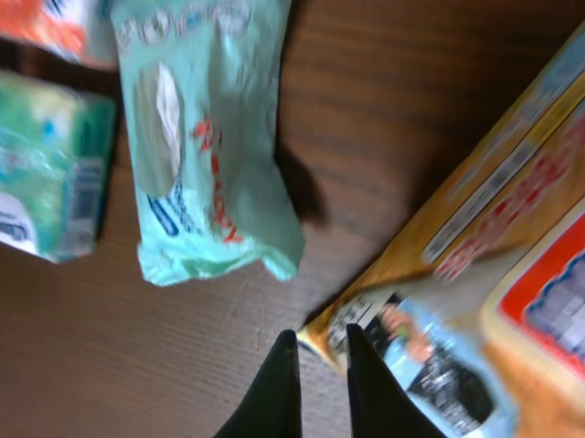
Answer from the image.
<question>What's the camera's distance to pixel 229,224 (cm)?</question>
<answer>13.3 cm.</answer>
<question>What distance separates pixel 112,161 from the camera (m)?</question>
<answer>0.192 m.</answer>
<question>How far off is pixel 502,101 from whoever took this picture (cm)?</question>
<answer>13.5 cm.</answer>
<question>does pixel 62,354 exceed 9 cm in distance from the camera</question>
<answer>Yes.</answer>
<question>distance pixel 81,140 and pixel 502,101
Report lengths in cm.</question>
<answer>16.7 cm.</answer>
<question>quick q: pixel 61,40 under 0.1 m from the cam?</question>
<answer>No.</answer>
